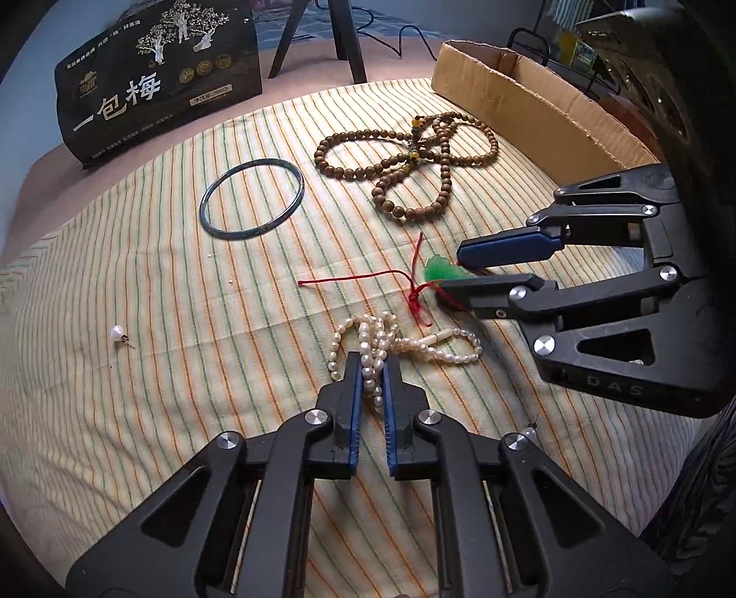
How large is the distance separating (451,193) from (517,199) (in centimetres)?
5.5

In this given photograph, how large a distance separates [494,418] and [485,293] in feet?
0.19

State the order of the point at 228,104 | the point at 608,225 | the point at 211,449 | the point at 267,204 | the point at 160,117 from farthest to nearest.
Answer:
1. the point at 228,104
2. the point at 160,117
3. the point at 267,204
4. the point at 608,225
5. the point at 211,449

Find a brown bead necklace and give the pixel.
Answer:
(410,161)

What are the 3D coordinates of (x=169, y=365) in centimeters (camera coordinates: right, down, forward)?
(-9.7, 3.7, 11.1)

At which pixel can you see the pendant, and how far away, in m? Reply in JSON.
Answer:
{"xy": [441, 269], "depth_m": 0.145}

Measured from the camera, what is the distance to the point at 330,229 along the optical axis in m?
0.15

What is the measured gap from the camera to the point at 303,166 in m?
0.18

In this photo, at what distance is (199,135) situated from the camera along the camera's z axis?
0.623ft

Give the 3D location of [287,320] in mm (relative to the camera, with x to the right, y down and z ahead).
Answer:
(-38, 14, 128)

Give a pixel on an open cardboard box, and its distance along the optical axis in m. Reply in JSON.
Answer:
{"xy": [529, 101], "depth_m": 0.163}

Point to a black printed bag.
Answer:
(156, 78)

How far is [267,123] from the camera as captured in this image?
20.0cm

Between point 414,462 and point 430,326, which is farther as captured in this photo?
point 430,326

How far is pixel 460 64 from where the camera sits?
0.19 meters

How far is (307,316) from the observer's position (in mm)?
129

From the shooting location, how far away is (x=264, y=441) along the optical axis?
2.77 inches

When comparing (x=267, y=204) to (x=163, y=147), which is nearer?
(x=267, y=204)

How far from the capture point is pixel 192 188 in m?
0.16

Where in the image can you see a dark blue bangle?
(252,198)

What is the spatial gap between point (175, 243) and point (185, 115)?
0.18 m

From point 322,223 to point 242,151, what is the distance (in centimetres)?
10.2

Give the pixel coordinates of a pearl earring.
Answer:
[119, 334]
